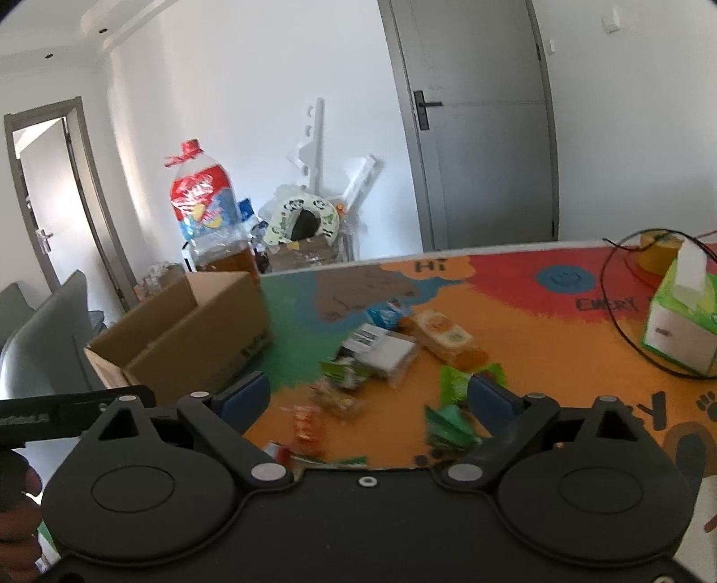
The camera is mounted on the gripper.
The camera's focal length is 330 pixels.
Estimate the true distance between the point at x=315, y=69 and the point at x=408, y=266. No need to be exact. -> roughly 66 inches
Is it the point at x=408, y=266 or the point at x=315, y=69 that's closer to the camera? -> the point at x=408, y=266
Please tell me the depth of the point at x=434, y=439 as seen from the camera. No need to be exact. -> roughly 9 inches
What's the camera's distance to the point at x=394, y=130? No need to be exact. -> roughly 69 inches
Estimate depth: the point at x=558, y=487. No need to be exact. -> roughly 2 inches
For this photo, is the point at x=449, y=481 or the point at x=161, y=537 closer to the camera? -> the point at x=161, y=537
